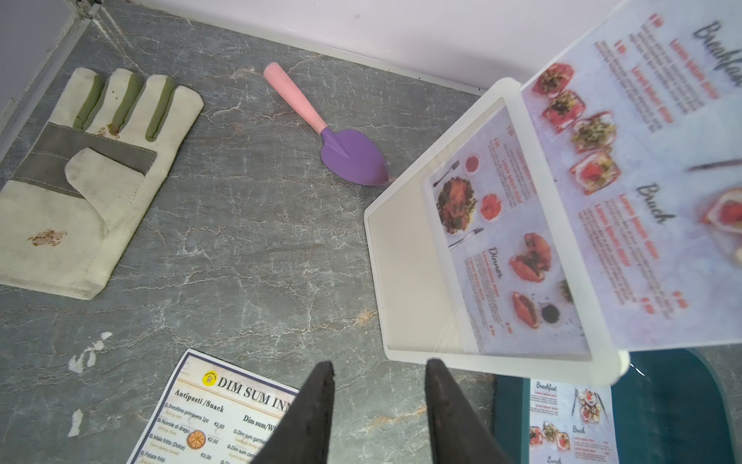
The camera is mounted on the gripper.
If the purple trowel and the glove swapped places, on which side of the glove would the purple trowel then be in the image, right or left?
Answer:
Left
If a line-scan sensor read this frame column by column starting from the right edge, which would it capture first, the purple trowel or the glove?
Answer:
The purple trowel
